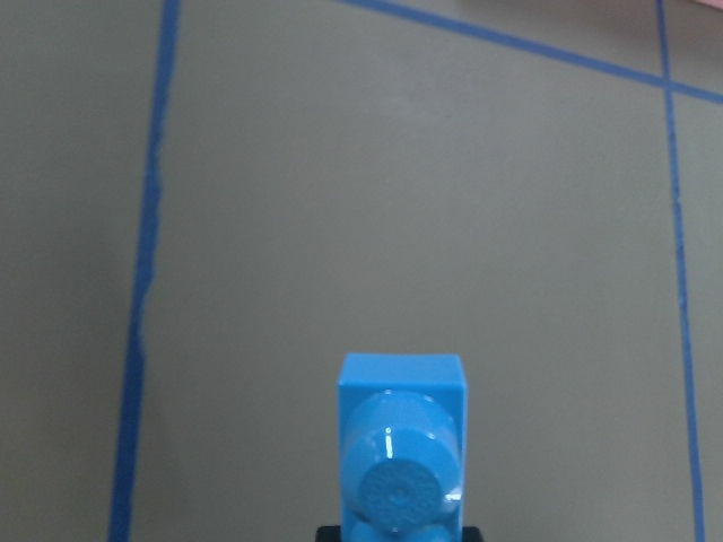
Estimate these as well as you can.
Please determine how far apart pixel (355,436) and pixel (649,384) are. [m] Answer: 0.348 m.
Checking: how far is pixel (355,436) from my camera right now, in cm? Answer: 13.4 cm.
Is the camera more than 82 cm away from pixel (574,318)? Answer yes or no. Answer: No.
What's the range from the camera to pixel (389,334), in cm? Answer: 33.0 cm.
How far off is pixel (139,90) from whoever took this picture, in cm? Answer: 29.6 cm.
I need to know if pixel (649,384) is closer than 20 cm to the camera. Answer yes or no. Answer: No.
